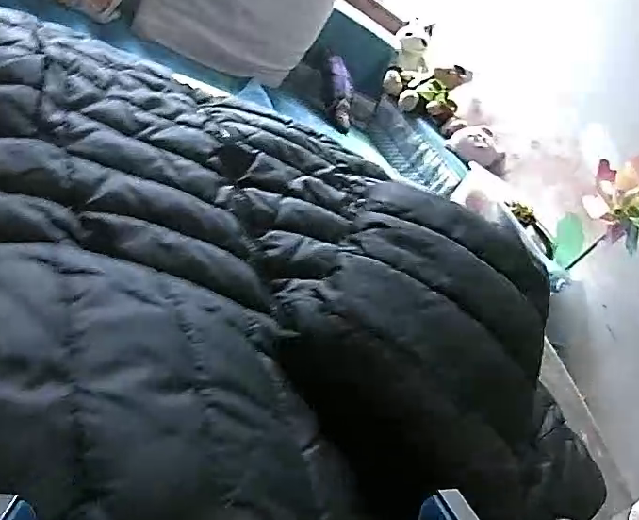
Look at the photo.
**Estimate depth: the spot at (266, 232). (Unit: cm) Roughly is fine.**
46

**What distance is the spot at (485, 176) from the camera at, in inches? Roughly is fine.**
84

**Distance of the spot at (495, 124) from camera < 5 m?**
yes

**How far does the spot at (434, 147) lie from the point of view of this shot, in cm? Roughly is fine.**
239

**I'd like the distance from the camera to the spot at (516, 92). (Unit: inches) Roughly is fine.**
90

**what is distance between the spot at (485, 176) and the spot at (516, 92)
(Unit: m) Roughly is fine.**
0.47

